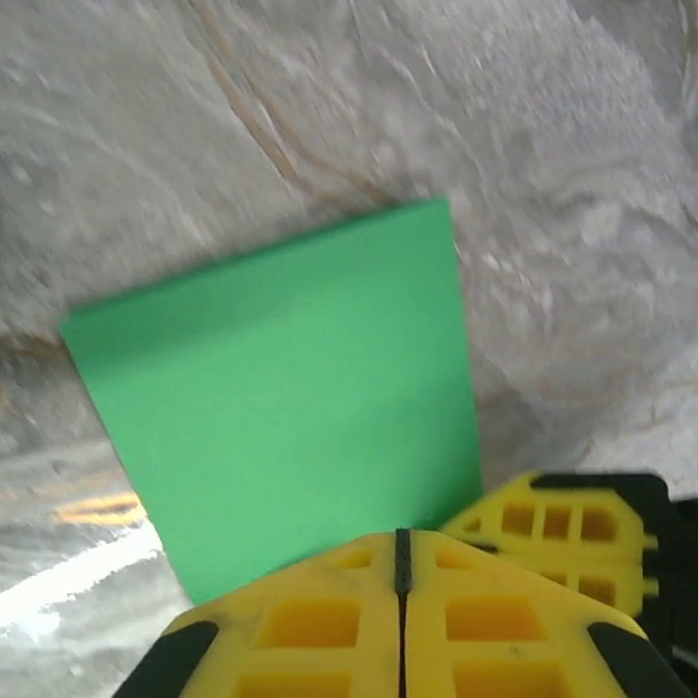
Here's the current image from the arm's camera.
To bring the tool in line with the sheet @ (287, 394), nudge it left.
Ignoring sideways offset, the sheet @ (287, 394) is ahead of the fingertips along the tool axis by 5.5 centimeters.
